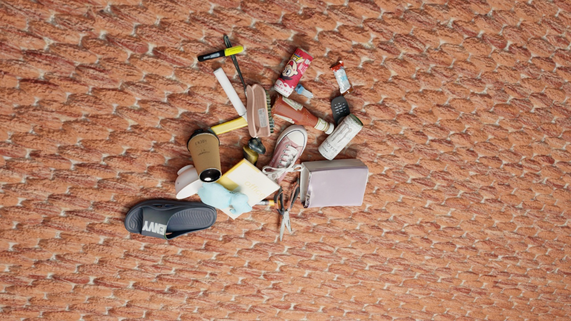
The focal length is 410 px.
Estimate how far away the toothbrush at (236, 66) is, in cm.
111.5
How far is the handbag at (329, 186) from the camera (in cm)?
128.0
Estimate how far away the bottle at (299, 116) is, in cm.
119.1
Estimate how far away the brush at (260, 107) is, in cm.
112.2
